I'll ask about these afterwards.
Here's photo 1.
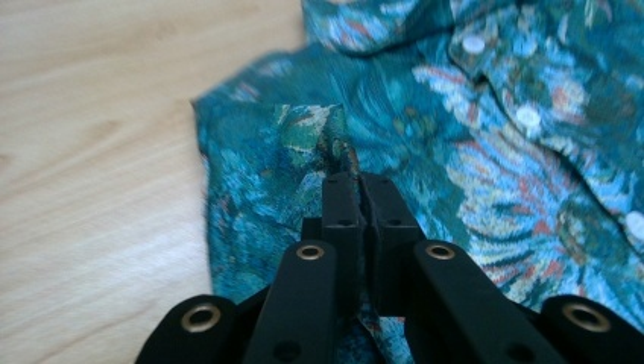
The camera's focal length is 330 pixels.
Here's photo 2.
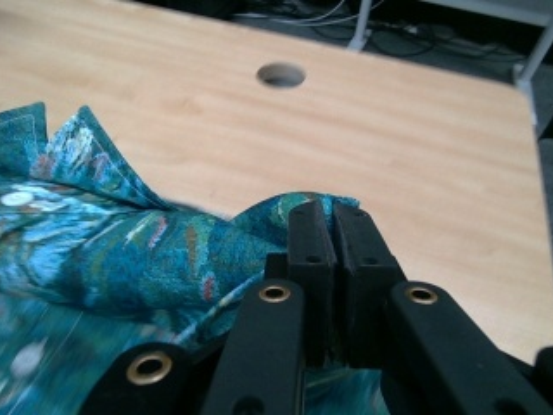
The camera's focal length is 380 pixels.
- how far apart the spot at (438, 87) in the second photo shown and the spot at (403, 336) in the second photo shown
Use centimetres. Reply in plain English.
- The spot at (438, 87) in the second photo shown and the spot at (403, 336) in the second photo shown are 38.1 cm apart.
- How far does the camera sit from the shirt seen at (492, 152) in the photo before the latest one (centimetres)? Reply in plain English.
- The shirt seen at (492, 152) in the photo before the latest one sits 16.6 cm from the camera.
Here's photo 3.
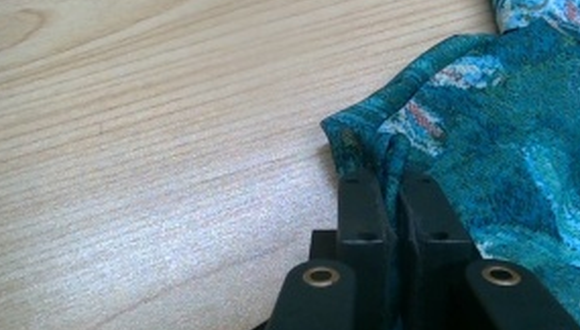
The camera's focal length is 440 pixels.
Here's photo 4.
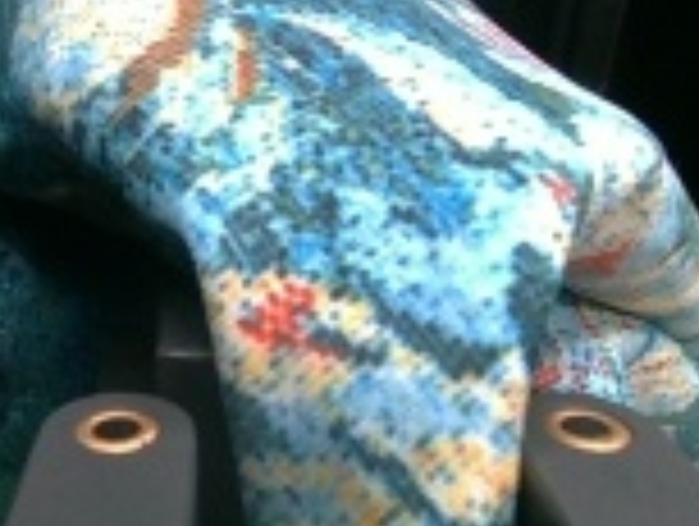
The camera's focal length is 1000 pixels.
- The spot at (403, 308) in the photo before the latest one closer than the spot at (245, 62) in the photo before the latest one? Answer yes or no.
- Yes.
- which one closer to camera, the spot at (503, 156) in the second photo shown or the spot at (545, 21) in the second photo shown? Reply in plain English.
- Between the spot at (545, 21) in the second photo shown and the spot at (503, 156) in the second photo shown, the nearer to the camera turns out to be the spot at (503, 156) in the second photo shown.
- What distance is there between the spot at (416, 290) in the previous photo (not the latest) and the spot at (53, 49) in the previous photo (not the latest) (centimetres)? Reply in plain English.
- The spot at (53, 49) in the previous photo (not the latest) lies at a distance from the spot at (416, 290) in the previous photo (not the latest) of about 12.5 cm.
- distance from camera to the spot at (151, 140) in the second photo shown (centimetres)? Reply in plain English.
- The z-distance from the camera to the spot at (151, 140) in the second photo shown is 31.2 cm.
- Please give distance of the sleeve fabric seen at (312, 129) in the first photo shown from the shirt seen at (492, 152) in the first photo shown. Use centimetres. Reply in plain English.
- A string stretched from the sleeve fabric seen at (312, 129) in the first photo shown to the shirt seen at (492, 152) in the first photo shown would measure 9.3 cm.
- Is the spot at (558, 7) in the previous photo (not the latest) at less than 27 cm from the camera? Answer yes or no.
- Yes.
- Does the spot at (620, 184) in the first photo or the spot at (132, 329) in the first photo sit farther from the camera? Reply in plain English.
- In terms of distance to the camera, between the spot at (620, 184) in the first photo and the spot at (132, 329) in the first photo the larger belongs to the spot at (620, 184) in the first photo.
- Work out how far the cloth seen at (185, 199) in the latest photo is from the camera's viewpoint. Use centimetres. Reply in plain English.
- Seen from the camera, the cloth seen at (185, 199) in the latest photo lies at a depth of 7.6 cm.
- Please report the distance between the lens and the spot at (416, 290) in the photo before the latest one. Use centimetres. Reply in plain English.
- In camera coordinates, the spot at (416, 290) in the photo before the latest one has a depth of 7.4 cm.
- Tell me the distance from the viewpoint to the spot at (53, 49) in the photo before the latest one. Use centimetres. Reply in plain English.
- The depth of the spot at (53, 49) in the photo before the latest one is 14.0 cm.
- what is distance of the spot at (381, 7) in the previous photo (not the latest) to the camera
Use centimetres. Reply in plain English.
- The distance between the lens and the spot at (381, 7) in the previous photo (not the latest) is 14.7 cm.
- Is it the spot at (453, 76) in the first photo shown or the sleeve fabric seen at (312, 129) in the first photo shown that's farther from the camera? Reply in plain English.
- Between the sleeve fabric seen at (312, 129) in the first photo shown and the spot at (453, 76) in the first photo shown, the one that lies farther from the camera is the spot at (453, 76) in the first photo shown.
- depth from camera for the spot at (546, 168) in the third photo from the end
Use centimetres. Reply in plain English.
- The depth of the spot at (546, 168) in the third photo from the end is 118.6 cm.
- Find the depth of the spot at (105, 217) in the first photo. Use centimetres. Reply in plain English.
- The spot at (105, 217) in the first photo is at a depth of 14.4 cm.
